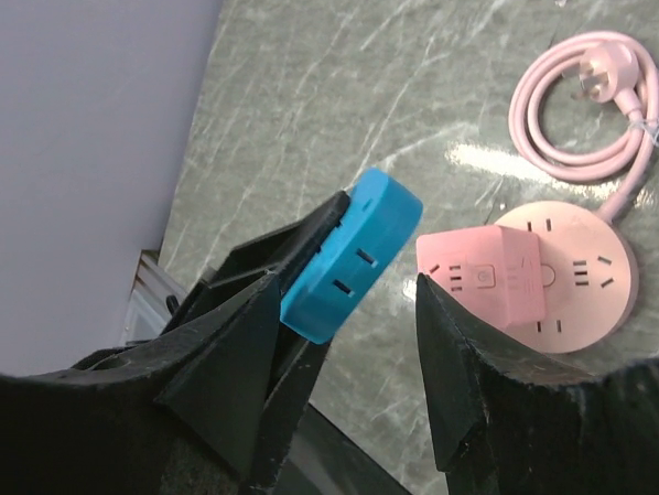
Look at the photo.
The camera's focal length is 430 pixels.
### Looking at the image, how far left or right of the fingertips is the pink cube?
0.079m right

### L/R offset to the plug from the tips?
0.003m right

### In gripper-forward terms, how far away is the pink cube from the tips?
0.059m

### By how much should the gripper move forward to bring its tips level with the plug?
0.009m

